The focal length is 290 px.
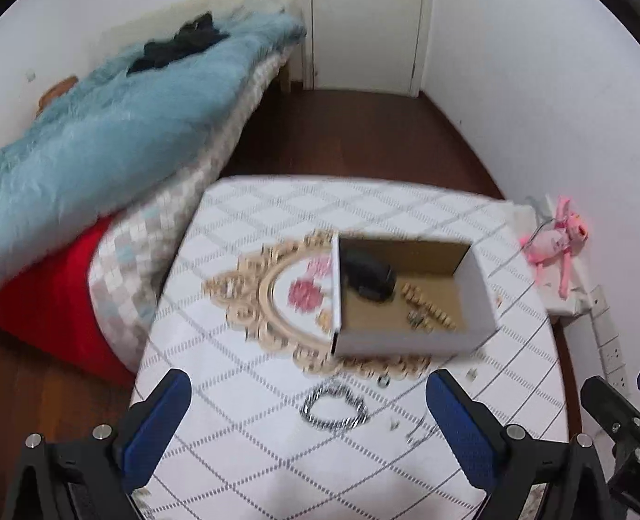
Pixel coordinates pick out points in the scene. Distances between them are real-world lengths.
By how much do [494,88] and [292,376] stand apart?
4.979 feet

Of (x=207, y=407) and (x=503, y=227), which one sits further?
(x=503, y=227)

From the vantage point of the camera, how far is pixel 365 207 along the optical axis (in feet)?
1.512

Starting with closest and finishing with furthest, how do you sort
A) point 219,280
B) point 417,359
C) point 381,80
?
point 417,359 → point 219,280 → point 381,80

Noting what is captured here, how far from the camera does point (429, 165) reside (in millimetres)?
1370

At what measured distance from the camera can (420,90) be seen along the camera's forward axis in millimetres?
1995

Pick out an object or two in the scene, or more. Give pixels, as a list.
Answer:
- silver chain-link bracelet [334,407]

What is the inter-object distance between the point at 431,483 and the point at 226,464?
21.8 cm

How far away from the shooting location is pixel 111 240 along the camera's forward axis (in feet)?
1.186

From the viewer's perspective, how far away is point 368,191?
19.18 inches

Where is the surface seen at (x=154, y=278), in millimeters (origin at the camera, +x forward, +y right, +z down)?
(402, -262, 25)

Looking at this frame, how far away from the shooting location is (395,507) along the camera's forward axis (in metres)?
0.202

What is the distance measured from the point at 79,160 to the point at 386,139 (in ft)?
4.938

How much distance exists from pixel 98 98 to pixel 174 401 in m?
1.390

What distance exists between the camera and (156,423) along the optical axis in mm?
69

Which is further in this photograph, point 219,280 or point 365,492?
point 219,280

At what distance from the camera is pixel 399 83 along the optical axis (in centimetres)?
196.4

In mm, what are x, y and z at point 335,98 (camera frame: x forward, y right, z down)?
(1887, 125, -1204)
